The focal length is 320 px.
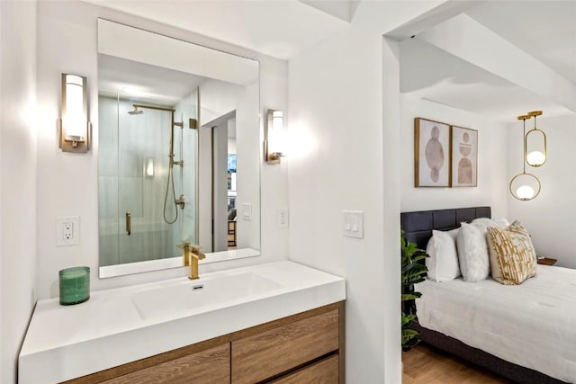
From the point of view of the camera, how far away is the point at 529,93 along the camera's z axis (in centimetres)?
281

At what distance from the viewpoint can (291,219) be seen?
1949 mm

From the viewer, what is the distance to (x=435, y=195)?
10.6 ft

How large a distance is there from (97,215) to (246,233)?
754mm

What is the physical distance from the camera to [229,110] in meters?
1.82

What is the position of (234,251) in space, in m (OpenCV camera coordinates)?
(-0.30, 0.33, 1.78)

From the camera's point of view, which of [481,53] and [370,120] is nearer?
[370,120]

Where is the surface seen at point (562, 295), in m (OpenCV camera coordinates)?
(1.96, 0.74, 2.28)

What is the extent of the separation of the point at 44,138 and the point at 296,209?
4.06 feet

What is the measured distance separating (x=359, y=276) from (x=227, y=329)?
657mm

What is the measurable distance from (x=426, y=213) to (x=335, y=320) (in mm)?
1868

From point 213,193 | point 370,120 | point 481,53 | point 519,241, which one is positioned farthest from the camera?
point 519,241

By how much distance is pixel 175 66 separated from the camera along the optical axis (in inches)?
63.7

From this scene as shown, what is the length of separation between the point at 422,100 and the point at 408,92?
347 mm

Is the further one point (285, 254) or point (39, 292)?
point (285, 254)

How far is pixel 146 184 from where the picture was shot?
1543 millimetres

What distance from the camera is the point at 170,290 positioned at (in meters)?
1.43

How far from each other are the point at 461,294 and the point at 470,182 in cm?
168

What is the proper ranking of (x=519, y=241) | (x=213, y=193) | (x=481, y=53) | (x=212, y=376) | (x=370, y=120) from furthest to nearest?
(x=519, y=241)
(x=481, y=53)
(x=213, y=193)
(x=370, y=120)
(x=212, y=376)

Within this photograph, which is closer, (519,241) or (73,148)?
(73,148)

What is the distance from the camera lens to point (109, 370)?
95cm

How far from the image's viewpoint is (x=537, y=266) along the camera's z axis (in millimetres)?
3076

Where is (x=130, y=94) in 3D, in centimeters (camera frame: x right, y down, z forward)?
(-74, -45, 149)
